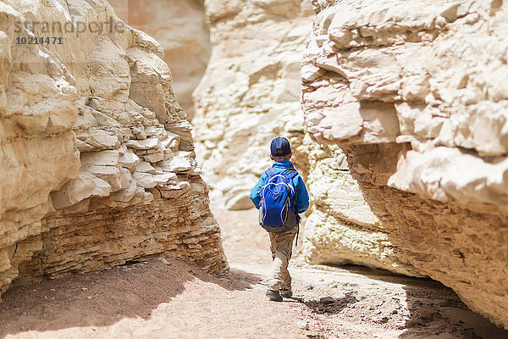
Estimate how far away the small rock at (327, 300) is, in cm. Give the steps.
Edges: (319, 300), (334, 299)
True size ≈ 16.3 cm
Size in pixels = sqrt((334 - 319)^2 + (300 - 299)^2) = 15 px
Focal length ≈ 480 px
Depth = focal length * true size / size in pixels = 480 * 16.3 / 15 = 521.6 cm
